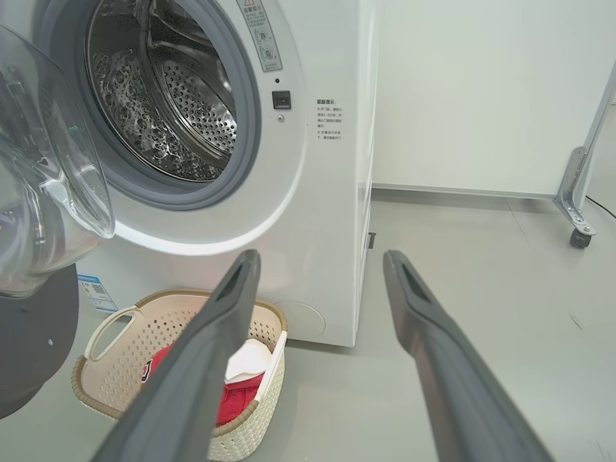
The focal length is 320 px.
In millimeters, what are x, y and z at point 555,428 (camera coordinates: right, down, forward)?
(403, 321, 472)

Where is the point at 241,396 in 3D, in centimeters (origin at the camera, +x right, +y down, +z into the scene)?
(-10.6, 26.3, 48.0)

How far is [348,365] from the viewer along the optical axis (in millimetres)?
601

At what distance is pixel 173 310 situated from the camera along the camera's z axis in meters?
0.596

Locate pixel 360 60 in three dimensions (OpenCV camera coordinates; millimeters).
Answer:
(57, -187, 360)

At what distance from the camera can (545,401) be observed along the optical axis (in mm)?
512

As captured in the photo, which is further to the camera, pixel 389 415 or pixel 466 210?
pixel 466 210

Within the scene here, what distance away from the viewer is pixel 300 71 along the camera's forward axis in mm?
377

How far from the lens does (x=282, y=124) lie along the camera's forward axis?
42.1 cm

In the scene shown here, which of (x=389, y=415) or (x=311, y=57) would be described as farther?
(x=389, y=415)

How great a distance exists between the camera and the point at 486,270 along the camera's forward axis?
812 mm

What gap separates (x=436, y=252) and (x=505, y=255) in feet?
0.611

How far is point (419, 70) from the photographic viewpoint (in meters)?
0.888

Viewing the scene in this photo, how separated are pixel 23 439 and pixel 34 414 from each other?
0.046 metres

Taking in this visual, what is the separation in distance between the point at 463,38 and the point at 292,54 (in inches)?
26.77

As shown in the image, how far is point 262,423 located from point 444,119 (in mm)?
909

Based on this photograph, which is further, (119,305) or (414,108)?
(414,108)

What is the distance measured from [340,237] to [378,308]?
0.327 metres

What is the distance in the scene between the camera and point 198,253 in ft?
1.721

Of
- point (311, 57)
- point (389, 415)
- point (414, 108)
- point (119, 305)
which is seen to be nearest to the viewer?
point (311, 57)

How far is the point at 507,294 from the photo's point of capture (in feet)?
2.411

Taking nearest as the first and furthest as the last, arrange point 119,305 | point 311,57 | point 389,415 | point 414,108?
point 311,57, point 389,415, point 119,305, point 414,108

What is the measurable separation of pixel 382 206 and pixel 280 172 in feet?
2.464
